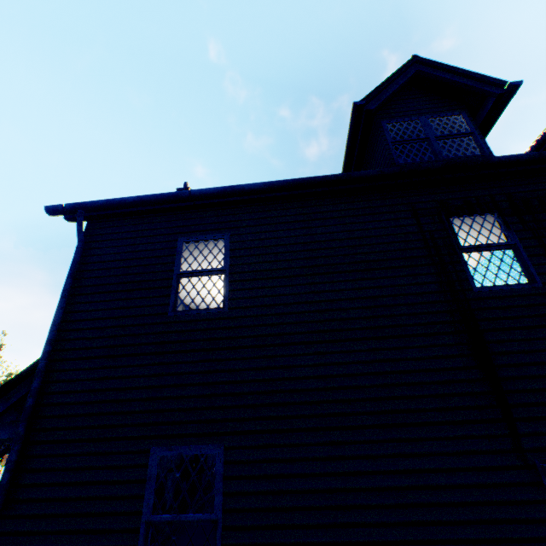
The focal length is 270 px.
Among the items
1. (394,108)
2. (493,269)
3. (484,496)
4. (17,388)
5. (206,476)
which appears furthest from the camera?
(206,476)

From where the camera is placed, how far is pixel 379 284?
455 centimetres

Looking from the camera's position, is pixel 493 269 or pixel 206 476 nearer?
pixel 493 269

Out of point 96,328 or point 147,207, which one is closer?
point 96,328

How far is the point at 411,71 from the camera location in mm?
6531

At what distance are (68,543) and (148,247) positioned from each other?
4343 mm

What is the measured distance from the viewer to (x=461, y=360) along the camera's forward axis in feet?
12.9

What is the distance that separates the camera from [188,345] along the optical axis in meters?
4.41

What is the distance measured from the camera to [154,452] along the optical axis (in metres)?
3.78

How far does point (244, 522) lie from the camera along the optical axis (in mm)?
3354

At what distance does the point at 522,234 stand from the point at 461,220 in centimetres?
181

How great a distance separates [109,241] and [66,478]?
3929mm

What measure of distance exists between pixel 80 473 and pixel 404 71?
9928 mm

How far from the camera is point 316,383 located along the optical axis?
13.0 feet

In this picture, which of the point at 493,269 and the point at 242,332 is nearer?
the point at 242,332

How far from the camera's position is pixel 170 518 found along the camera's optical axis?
3.44 meters

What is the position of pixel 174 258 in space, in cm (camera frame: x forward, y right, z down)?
(518, -187, -27)

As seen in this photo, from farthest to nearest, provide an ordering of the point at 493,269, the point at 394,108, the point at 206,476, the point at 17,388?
the point at 206,476, the point at 493,269, the point at 394,108, the point at 17,388

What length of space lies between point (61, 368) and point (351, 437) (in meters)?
4.60

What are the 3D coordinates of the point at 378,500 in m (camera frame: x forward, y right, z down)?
(3.32, 1.28, 2.77)

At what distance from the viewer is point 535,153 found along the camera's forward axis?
4895mm

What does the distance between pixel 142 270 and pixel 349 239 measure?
12.8ft

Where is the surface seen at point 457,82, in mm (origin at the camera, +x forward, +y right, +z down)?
(6215, 4205, -4341)
